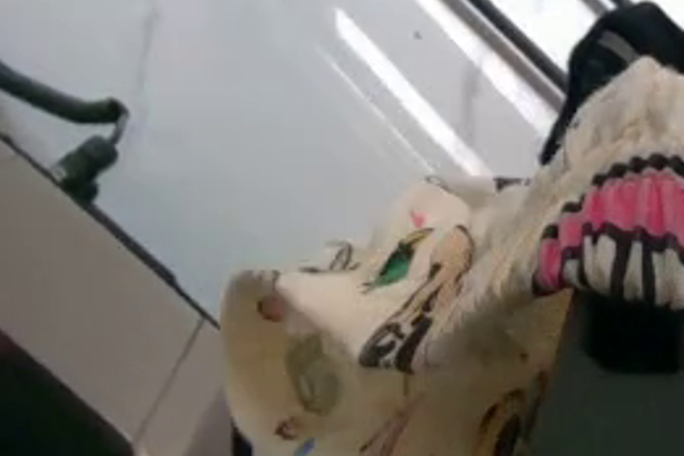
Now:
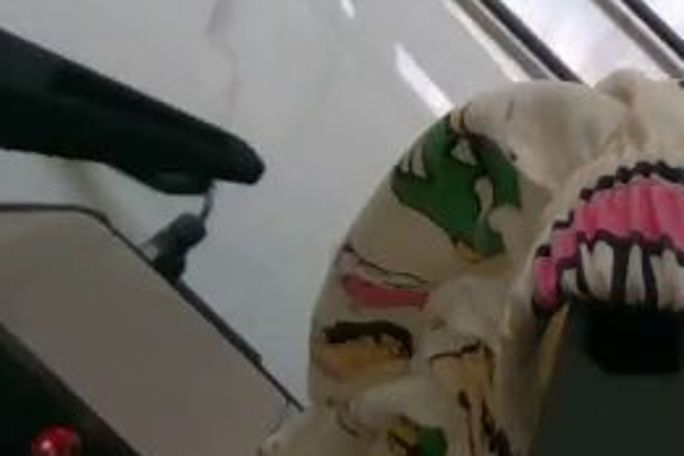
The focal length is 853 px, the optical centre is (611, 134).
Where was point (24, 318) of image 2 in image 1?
out of view
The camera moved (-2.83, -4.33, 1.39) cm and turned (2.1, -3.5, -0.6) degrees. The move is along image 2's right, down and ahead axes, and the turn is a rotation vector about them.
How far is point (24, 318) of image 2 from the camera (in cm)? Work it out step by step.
In image 1: out of view, so can't triangulate
Depth ≈ 61.8 cm
